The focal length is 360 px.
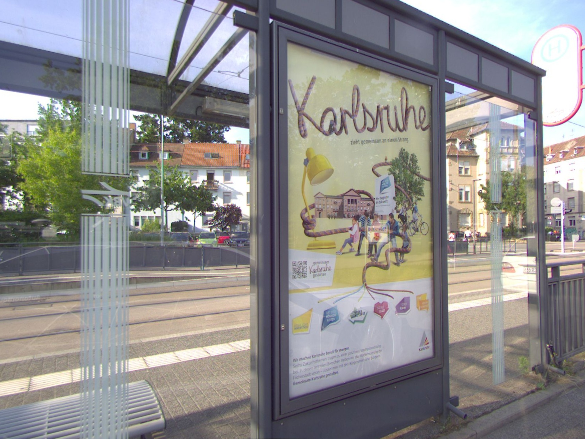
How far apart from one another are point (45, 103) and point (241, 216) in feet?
2.90

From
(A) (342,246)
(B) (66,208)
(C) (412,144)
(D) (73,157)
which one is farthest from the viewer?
(C) (412,144)

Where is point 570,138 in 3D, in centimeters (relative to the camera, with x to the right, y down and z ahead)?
(5538, -1548, 7436)

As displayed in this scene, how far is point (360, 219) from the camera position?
2.09m

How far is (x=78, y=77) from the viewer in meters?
1.23

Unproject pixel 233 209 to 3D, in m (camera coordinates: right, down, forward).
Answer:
(-0.28, -0.05, 1.67)

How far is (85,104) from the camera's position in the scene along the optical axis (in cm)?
123

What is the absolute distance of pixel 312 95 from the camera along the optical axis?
1.86 metres

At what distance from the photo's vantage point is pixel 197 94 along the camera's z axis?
155cm

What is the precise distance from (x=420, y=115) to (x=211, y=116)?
1.92 meters

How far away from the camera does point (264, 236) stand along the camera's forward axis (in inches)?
65.8

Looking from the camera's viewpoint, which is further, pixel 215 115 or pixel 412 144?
pixel 215 115

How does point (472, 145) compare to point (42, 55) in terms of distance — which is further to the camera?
point (472, 145)

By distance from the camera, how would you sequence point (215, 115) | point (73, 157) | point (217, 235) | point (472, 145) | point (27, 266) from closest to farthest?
point (73, 157), point (217, 235), point (215, 115), point (27, 266), point (472, 145)

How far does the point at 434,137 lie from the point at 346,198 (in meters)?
0.85

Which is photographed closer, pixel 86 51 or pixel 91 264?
pixel 86 51

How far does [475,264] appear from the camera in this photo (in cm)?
1538

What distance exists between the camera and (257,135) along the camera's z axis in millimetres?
1582

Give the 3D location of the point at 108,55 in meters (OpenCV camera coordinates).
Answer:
(-0.65, -0.56, 1.25)

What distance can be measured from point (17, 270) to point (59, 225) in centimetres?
1179

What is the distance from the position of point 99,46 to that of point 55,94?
0.79ft

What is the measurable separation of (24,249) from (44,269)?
0.81m

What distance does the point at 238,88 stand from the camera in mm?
1693
